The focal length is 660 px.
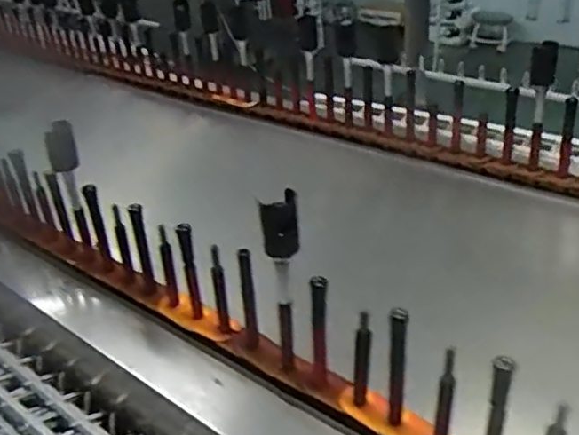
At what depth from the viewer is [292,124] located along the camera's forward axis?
1543mm

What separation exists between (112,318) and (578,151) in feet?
3.290

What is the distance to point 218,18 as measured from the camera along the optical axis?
1.647 metres

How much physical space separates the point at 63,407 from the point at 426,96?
110.1 centimetres

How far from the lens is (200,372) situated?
0.844 m

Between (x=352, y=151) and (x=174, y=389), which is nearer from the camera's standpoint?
(x=174, y=389)

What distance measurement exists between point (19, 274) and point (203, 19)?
2.790 ft

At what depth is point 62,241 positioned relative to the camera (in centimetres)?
111.6

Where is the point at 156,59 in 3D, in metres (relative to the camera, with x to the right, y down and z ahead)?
(-0.443, -0.529, 2.196)

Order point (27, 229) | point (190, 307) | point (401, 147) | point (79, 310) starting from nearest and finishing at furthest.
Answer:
point (190, 307) < point (79, 310) < point (27, 229) < point (401, 147)

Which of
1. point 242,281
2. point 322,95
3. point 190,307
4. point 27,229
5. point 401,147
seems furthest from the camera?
point 322,95

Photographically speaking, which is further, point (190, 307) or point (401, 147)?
point (401, 147)

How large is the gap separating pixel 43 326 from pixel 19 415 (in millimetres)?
172

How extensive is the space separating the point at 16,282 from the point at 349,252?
587 mm

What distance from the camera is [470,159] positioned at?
126.1 cm

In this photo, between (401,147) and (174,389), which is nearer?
(174,389)

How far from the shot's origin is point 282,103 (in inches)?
63.84

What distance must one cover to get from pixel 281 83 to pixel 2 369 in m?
1.104

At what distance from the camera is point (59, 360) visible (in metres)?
1.030

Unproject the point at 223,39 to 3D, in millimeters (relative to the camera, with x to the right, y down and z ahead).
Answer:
(-172, -462, 1710)

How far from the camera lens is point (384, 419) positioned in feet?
2.310

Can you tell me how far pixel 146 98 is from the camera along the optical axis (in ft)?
6.152

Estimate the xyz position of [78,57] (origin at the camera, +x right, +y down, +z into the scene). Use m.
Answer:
(-0.815, -0.620, 2.542)
